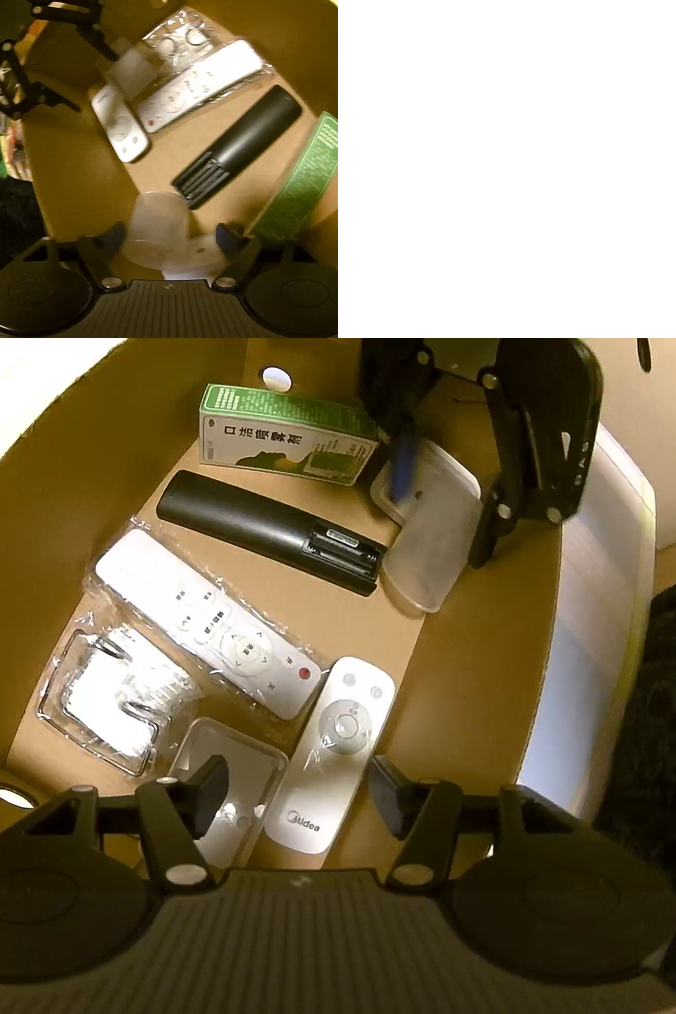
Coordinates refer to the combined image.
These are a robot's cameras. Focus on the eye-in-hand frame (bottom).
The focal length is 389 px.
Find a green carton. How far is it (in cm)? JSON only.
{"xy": [288, 437], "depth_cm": 21.4}
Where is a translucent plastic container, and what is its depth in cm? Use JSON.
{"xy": [431, 541], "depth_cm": 22.7}
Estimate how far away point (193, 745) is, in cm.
21.2
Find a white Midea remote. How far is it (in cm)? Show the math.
Position in the image: (334, 754)
Endpoints: (290, 849), (374, 666)
Span in the image = sqrt((374 - 290)^2 + (849 - 666)^2) = 201 px
Physical span: about 11.9 cm
Depth = focal length * physical span / span in the image = 389 * 11.9 / 201 = 23.0 cm
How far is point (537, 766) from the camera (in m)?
0.258
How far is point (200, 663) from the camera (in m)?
0.212
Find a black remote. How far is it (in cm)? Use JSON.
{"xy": [273, 531], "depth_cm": 23.5}
